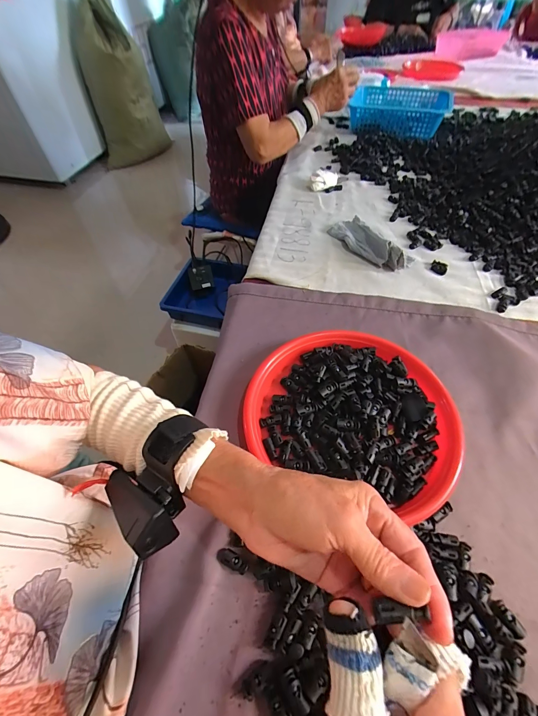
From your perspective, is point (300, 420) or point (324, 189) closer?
point (300, 420)

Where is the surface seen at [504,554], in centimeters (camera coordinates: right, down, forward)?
(24.1, 20.1, 31.2)

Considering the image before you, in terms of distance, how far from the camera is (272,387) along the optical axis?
427mm

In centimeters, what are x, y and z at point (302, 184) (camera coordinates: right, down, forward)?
(8.3, -43.3, 75.9)

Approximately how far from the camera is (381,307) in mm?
513

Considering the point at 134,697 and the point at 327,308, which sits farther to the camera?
the point at 327,308

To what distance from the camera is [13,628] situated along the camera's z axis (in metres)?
0.184

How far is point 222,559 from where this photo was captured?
1.011 feet

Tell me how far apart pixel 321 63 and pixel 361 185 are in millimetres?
1287

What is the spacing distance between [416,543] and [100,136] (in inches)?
101.97

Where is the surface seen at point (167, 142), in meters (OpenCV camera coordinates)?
(-0.685, -1.447, 2.052)

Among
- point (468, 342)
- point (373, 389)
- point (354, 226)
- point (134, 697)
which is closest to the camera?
point (134, 697)

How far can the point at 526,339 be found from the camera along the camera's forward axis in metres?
0.463

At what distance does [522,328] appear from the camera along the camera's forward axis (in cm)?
48.1

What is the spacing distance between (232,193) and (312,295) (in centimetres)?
63.8

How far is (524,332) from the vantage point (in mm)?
475

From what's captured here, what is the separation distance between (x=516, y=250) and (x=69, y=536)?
0.795 m

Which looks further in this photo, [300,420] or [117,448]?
[300,420]

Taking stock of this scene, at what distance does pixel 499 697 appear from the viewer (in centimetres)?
24.2

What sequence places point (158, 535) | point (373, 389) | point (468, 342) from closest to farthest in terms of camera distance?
point (158, 535)
point (373, 389)
point (468, 342)

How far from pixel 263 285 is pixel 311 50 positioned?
1.637m

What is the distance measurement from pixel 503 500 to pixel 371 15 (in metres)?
2.510

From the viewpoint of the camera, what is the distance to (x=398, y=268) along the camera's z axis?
0.571 metres
